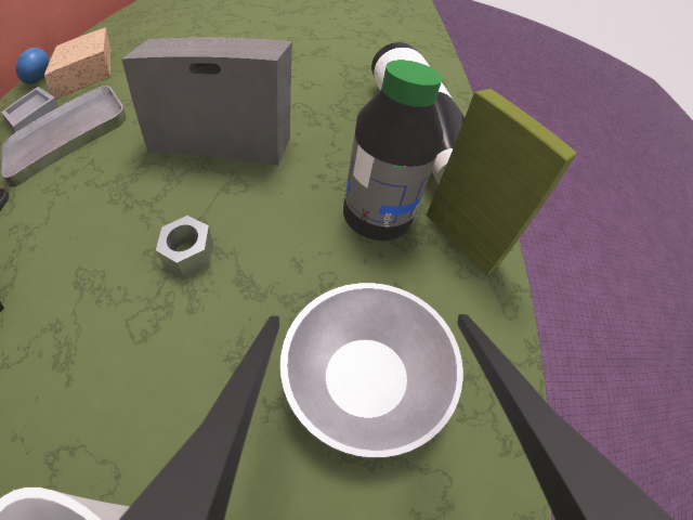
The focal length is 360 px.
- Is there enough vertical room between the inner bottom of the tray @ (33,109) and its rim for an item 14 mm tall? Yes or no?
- No.
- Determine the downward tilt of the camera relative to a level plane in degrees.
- 55°.
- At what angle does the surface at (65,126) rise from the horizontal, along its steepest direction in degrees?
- 0°.
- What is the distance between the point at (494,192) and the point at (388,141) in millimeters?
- 72 mm.
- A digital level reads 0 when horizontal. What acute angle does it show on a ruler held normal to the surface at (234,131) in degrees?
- 0°.
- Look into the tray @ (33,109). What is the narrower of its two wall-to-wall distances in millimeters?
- 52 mm.
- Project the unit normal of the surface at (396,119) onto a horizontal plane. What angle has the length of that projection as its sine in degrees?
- 61°.
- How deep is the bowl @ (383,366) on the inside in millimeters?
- 24 mm.
